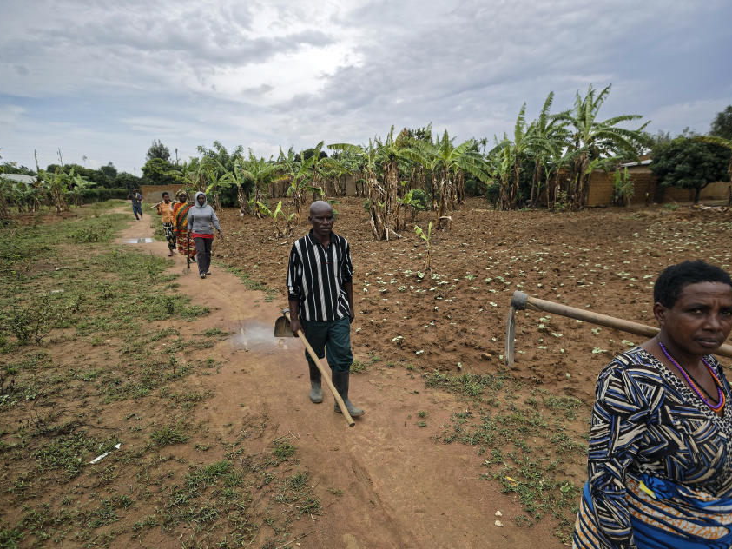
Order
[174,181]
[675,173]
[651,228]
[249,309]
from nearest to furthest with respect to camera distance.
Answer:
[249,309]
[651,228]
[675,173]
[174,181]

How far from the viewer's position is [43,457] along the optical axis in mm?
3062

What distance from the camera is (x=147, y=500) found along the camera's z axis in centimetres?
266

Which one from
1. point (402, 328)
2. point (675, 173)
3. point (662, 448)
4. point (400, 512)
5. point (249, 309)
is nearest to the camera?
point (662, 448)

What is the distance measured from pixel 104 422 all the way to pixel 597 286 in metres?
7.02

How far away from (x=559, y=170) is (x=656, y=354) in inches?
671

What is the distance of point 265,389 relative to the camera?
13.3 ft

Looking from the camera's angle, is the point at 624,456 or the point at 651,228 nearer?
the point at 624,456

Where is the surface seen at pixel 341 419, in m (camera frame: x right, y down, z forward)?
(-0.23, 1.43, 3.52)

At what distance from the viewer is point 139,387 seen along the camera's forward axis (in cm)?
406

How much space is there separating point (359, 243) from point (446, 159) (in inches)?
145

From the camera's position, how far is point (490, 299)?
19.0ft

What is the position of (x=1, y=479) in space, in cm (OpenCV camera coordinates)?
(-277, 157, 284)

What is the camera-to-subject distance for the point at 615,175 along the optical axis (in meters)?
16.3

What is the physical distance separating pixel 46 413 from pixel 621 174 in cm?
2101

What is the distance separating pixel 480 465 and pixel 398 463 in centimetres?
66

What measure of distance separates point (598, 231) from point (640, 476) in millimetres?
10924

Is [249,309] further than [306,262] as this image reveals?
Yes

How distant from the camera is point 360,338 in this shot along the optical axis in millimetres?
5186

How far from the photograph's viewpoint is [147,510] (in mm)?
2580

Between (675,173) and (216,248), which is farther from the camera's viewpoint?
(675,173)

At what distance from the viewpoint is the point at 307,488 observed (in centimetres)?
271

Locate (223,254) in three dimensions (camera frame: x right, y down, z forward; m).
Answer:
(-4.49, -0.65, 11.50)
